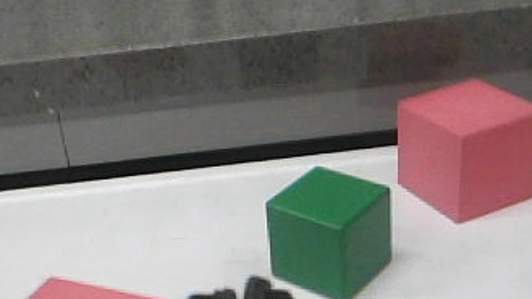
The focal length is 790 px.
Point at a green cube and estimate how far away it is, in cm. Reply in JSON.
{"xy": [330, 218], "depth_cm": 39.7}
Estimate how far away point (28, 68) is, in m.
0.517
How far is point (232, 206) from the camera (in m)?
0.514
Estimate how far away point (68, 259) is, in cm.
47.8
